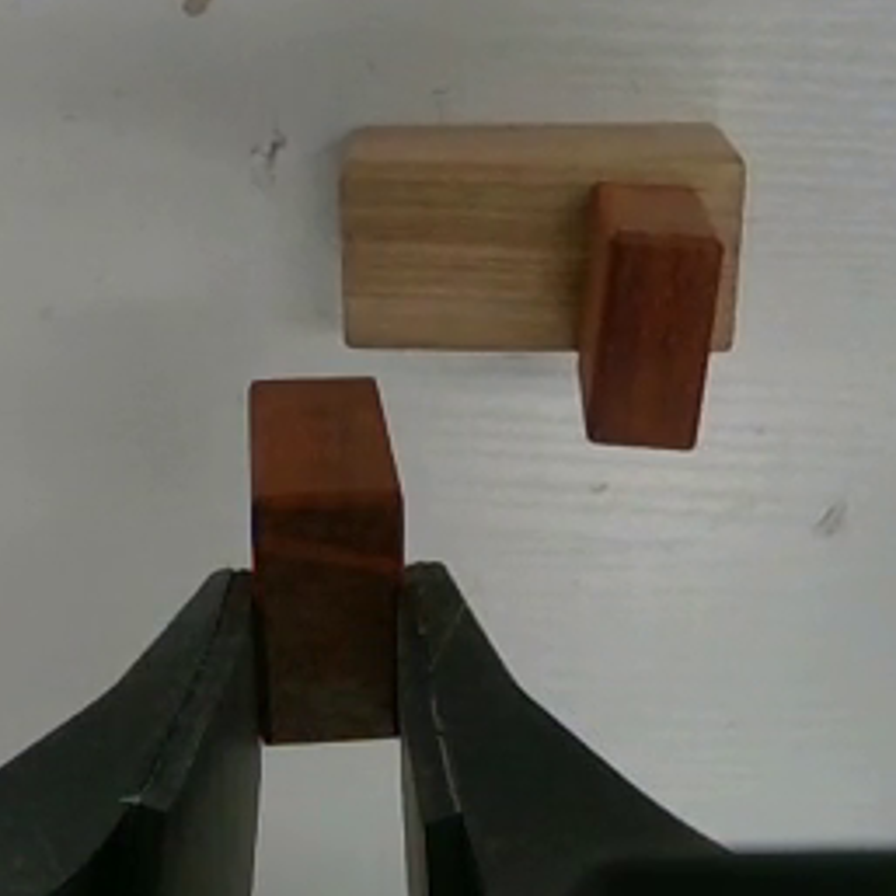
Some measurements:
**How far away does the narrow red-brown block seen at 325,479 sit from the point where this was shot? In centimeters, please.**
13.4 centimeters

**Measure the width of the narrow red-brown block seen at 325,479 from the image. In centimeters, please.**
1.4 centimeters

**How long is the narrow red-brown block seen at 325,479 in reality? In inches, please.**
1.5 inches

